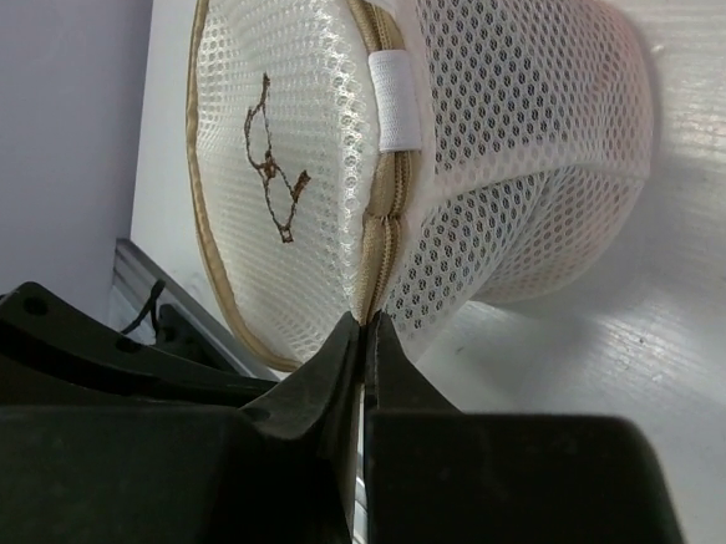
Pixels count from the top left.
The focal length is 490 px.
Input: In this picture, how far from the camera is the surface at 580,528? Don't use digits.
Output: Twenty-nine millimetres.
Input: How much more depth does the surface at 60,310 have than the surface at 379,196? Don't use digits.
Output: Fifty-four millimetres.
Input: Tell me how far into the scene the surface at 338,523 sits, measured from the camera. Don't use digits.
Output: Seventy-two millimetres.
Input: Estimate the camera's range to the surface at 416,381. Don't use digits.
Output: Ninety-one millimetres.
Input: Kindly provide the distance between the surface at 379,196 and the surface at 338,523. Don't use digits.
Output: Seventy-seven millimetres.
